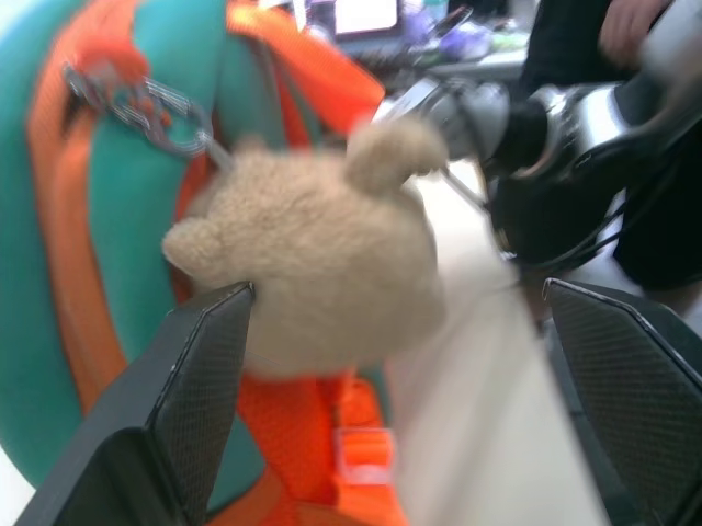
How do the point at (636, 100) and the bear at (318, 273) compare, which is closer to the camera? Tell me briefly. The bear at (318, 273), by the look of it.
